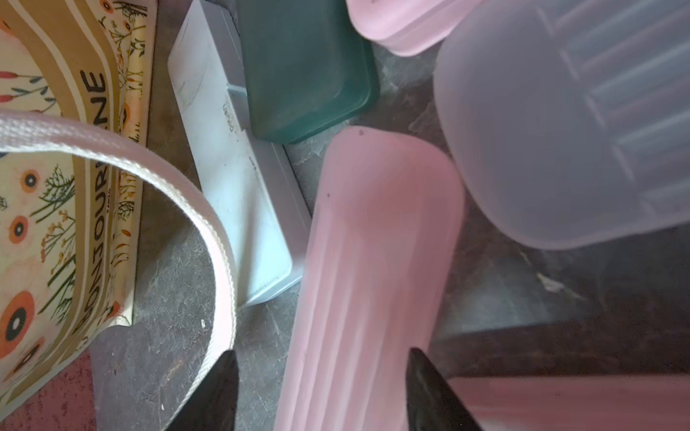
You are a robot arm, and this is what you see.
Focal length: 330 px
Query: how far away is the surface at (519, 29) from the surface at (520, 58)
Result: 0.9cm
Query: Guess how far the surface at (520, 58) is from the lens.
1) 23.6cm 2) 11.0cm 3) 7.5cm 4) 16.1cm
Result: 2
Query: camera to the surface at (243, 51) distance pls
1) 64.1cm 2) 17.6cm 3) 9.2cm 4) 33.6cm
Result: 2
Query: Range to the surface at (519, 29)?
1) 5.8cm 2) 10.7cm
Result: 2
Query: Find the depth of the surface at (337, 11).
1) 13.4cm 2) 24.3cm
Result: 1
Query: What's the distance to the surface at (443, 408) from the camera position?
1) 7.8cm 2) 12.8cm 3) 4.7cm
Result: 1
